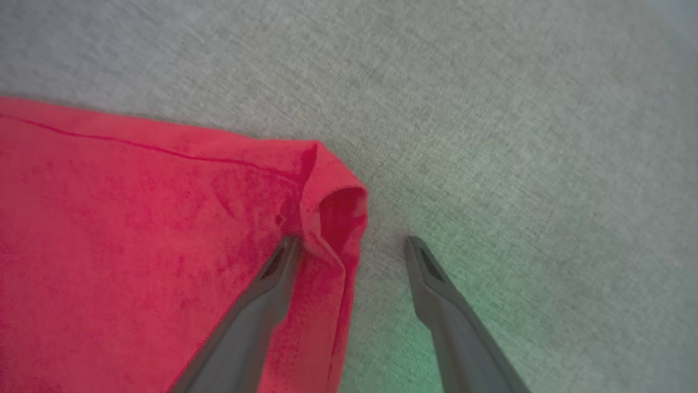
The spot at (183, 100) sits 0.11 m from the camera.
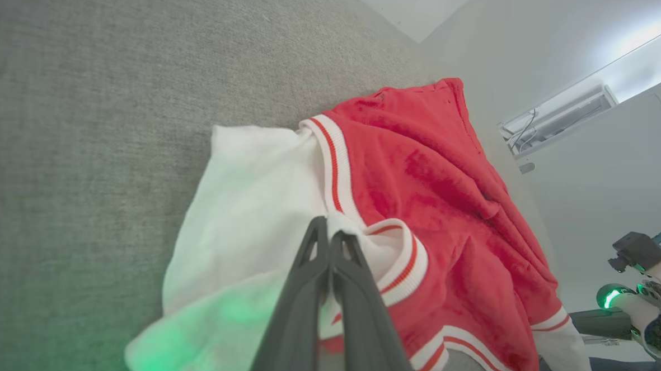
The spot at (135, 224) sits 0.09 m from the camera.
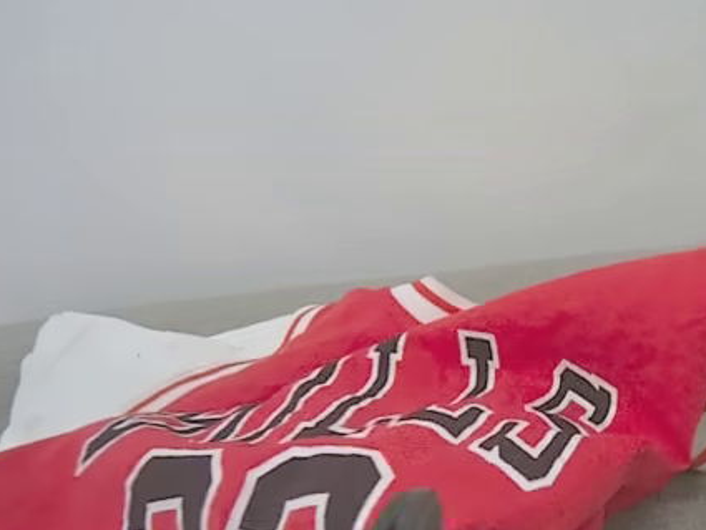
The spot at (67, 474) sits 0.26 m from the camera.
